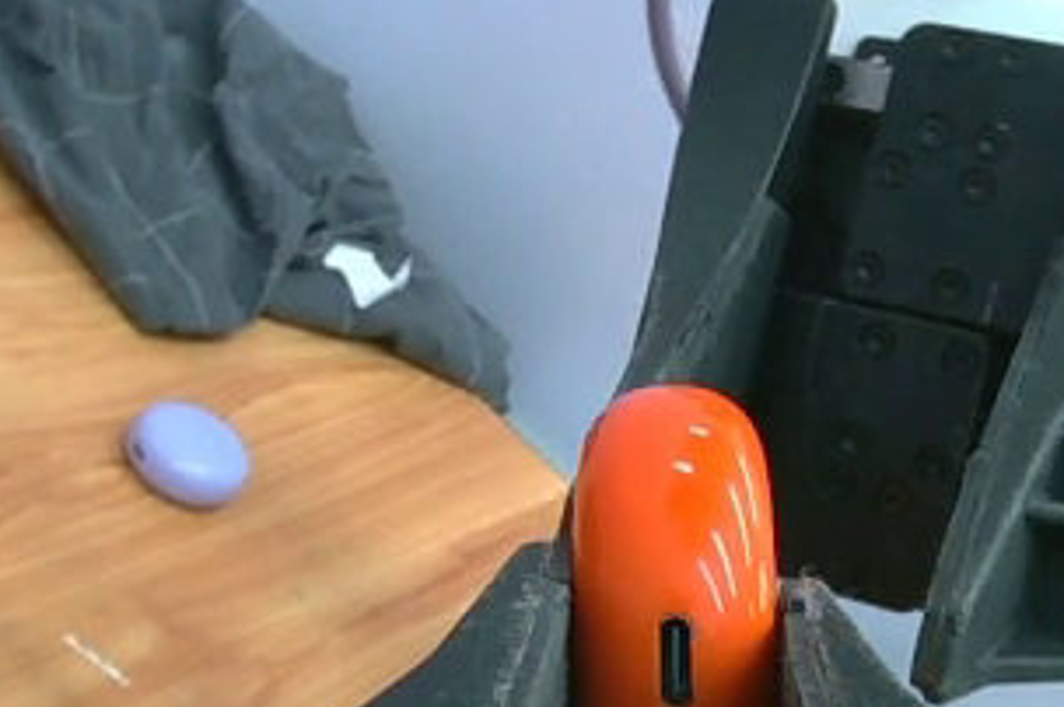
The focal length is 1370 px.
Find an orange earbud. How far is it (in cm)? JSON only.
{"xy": [673, 537], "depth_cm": 12.7}
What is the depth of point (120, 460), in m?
0.54
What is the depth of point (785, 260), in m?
0.24
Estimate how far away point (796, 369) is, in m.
0.24
